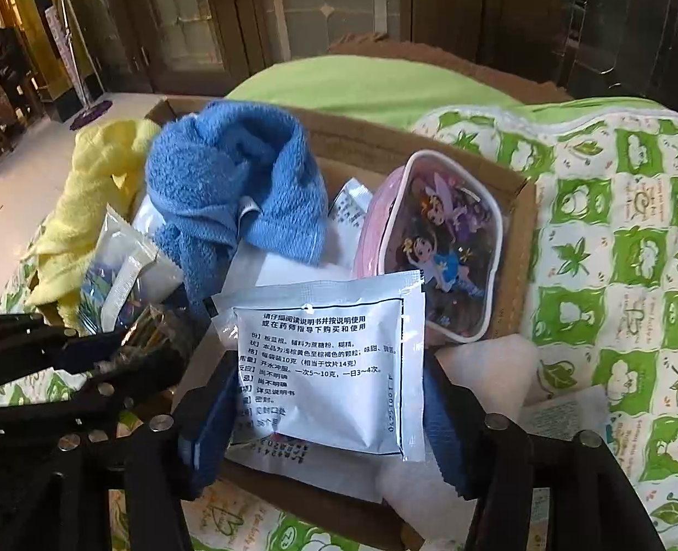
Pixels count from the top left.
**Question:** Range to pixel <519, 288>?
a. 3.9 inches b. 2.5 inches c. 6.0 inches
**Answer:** c

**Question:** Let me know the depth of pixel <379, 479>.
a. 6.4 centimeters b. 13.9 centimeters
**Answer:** b

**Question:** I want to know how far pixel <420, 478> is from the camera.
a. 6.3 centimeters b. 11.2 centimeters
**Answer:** b

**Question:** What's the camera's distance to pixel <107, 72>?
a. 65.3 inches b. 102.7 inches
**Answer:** a

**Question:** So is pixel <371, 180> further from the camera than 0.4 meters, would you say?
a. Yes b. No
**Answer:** b

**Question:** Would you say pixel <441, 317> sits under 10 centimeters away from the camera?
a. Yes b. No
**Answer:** b

